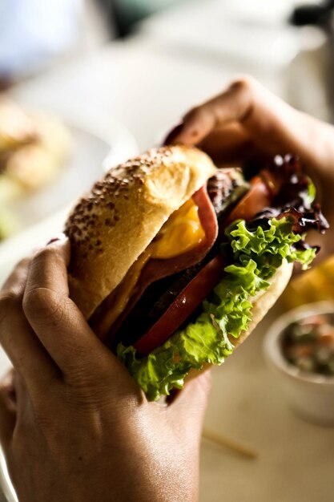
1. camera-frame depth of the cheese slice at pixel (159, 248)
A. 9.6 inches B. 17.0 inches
B.
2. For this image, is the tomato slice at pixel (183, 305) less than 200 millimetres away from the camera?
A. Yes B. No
B.
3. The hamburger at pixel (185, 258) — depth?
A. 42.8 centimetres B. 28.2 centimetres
A.
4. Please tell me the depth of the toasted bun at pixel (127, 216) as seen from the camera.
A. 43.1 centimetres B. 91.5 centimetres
A.
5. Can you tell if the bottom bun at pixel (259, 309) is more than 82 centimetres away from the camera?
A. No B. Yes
A.
